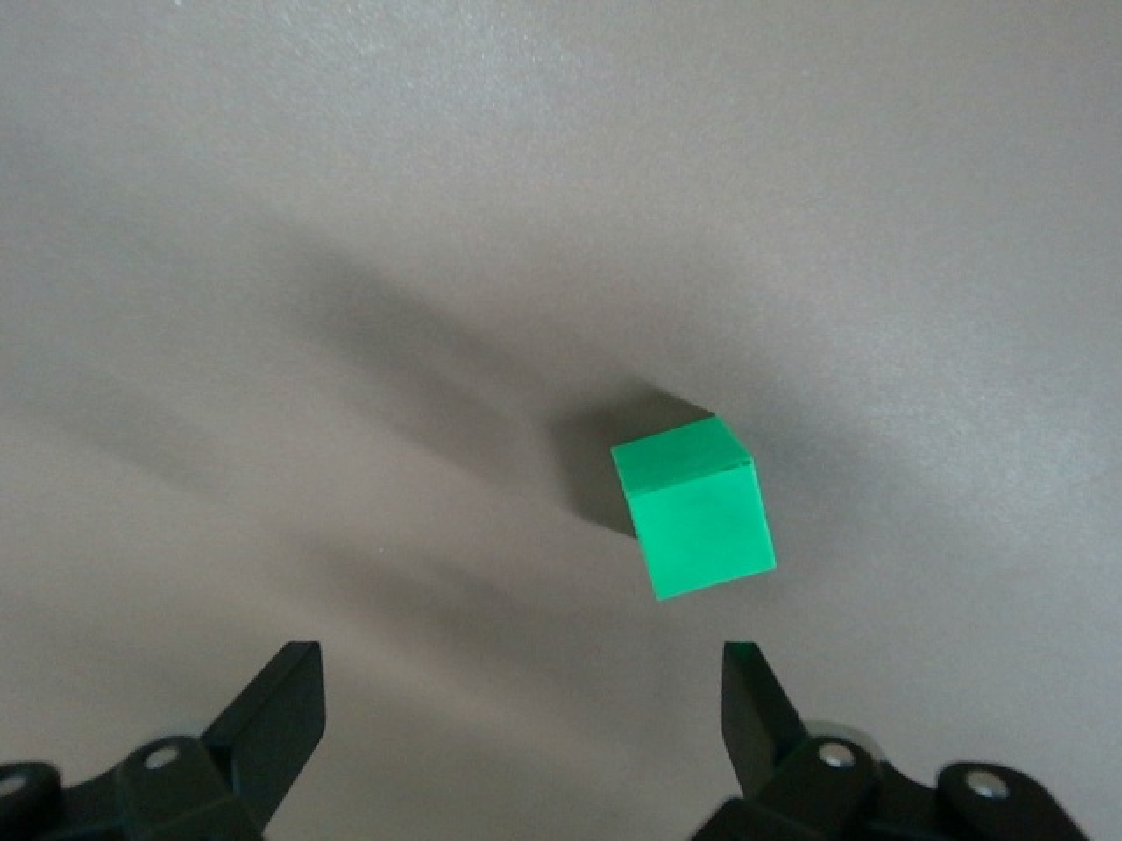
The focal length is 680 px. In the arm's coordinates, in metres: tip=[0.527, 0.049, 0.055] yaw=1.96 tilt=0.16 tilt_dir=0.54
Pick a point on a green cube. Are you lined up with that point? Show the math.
Green cube: at (695, 512)
Where the gripper would land: (528, 587)
Offset right in the image ≈ 0.043 m
Offset up in the image ≈ 0.039 m
Image right, in the arm's axes = (cos(yaw), sin(yaw)) = (cos(1.96), sin(1.96)) = (-0.379, 0.925)
Image up, in the arm's axes = (-sin(yaw), cos(yaw)) = (-0.925, -0.379)
Move = offset right * image right + offset up * image up = 0.043 * (-0.379, 0.925) + 0.039 * (-0.925, -0.379) = (-0.052, 0.025) m
New position = tip + move = (0.527, 0.049) + (-0.052, 0.025) = (0.475, 0.074) m
Length of the move = sqrt((-0.052)^2 + 0.025^2) = 0.058 m
Lined up (within 0.02 m)? 0.058 >= 0.02, so no
